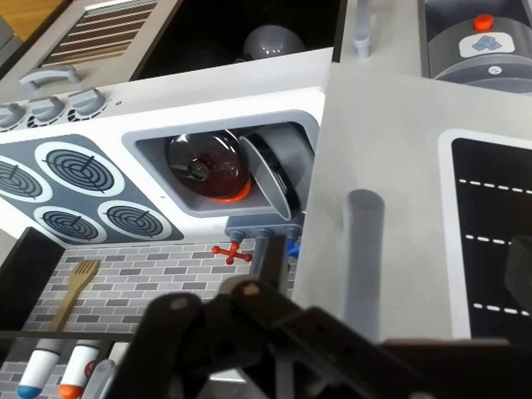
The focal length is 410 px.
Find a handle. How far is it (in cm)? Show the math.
Location: (363, 261)
Edges: (344, 264), (381, 265)
Size in the image = sqrt((381 - 344)^2 + (265 - 264)^2) = 37 px
Physical size: about 1.5 cm
Depth = focal length * physical size / size in the image = 410 * 1.5 / 37 = 16.6 cm
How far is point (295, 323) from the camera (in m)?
0.093
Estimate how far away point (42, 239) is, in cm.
74.9
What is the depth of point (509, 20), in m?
0.392
